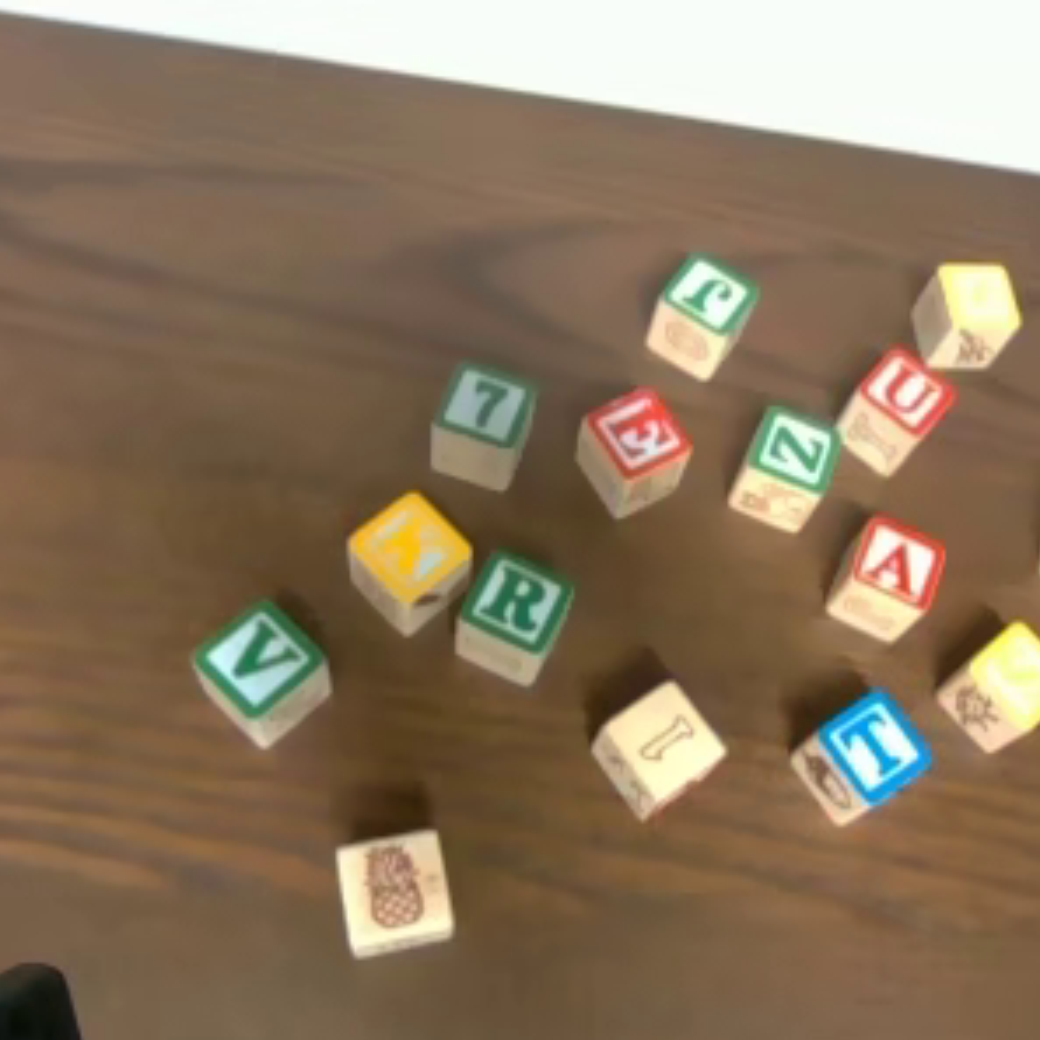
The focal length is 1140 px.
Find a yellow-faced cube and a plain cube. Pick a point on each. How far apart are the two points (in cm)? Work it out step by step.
Yellow-faced cube: pixel (407, 555), depth ≈ 37.3 cm
Plain cube: pixel (393, 891), depth ≈ 33.2 cm
Gap in the image plane ≈ 10.1 cm
Depth gap = 37.3 − 33.2 = 4.1 cm
Straight-line distance = √(gap in the image plane² + depth gap²) = √(10.1² + 4.1²) = 10.9 cm
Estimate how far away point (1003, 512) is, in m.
0.456
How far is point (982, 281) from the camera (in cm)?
45.9
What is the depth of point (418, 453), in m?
0.422
